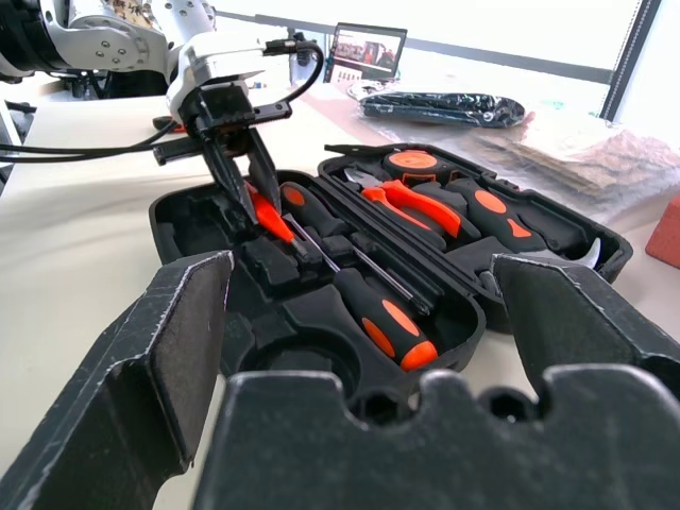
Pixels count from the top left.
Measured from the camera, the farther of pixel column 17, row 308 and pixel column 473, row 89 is pixel column 473, row 89.
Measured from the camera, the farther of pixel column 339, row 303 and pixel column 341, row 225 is pixel column 341, row 225.
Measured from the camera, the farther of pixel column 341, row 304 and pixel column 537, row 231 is pixel column 537, row 231.
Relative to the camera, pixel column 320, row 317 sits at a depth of 9.2 in.
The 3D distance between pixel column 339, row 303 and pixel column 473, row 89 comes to 18.9 in.
